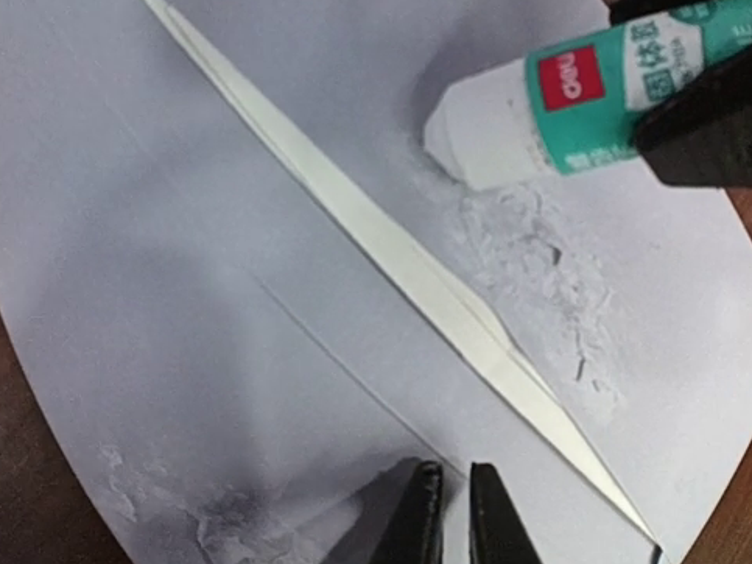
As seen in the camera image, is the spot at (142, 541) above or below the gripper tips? Below
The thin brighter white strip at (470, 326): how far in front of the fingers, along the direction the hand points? 21 mm
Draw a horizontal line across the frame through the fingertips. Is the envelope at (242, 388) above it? Yes
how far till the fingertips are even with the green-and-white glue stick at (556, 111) 16 mm
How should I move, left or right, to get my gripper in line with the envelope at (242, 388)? Left
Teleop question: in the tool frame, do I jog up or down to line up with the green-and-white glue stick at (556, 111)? Up
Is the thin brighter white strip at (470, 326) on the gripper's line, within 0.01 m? No
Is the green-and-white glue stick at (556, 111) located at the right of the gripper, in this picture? Yes
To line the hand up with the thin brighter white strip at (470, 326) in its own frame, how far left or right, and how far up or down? Right 3 mm; up 24 mm
